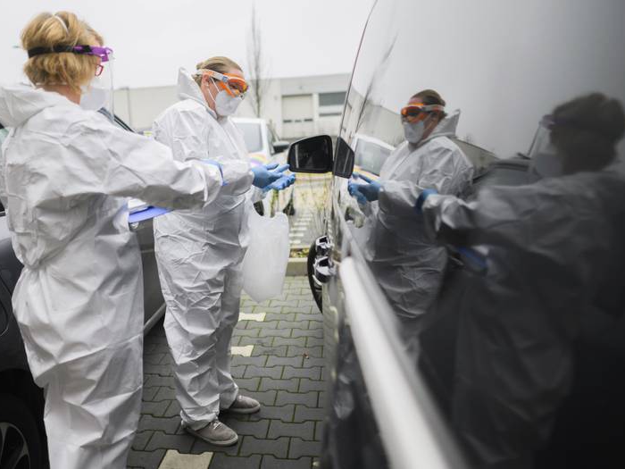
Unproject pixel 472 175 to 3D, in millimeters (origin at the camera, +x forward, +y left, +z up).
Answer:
(637, -212, 78)

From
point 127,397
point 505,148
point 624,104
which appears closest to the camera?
point 624,104

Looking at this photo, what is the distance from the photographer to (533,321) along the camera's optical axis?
471mm

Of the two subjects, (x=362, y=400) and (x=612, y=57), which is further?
(x=362, y=400)

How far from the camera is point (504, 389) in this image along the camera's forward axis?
0.49 m

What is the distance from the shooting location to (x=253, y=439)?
2463 millimetres

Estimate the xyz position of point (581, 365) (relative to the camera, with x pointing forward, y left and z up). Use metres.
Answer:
(0.43, -0.24, -0.12)

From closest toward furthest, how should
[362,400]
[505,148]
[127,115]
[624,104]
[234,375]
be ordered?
[624,104] < [505,148] < [362,400] < [234,375] < [127,115]

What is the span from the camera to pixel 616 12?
0.47 meters

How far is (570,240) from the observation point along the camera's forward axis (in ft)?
1.49

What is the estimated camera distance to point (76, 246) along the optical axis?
147 centimetres

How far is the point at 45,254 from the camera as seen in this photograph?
143 centimetres

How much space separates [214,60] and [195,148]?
1.81 ft

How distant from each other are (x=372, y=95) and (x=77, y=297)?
3.57 feet

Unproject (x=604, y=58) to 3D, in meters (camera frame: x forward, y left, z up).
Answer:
(0.46, -0.28, 0.17)

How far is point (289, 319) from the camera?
4.05 meters

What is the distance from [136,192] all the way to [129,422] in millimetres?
835

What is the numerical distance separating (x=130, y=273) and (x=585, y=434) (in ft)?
4.91

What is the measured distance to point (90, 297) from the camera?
4.86 ft

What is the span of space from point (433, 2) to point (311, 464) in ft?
6.84

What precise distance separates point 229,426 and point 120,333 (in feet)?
4.11

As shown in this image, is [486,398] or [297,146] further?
[297,146]

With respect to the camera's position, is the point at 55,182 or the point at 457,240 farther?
the point at 55,182
